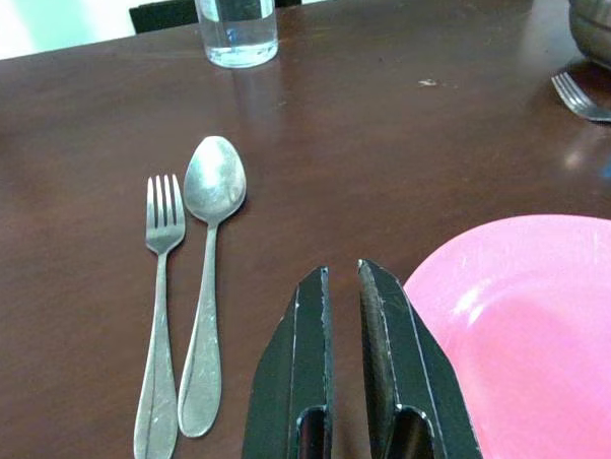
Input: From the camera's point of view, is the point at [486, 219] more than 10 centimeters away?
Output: Yes.
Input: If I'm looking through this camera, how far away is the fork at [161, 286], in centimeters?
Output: 22.4 centimeters.
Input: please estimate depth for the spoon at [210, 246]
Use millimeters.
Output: 241 millimeters.
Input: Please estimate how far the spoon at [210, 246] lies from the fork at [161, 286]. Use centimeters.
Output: 3.5 centimeters.
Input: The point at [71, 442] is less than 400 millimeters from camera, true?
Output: Yes.
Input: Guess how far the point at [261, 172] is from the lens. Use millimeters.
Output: 299 millimeters.
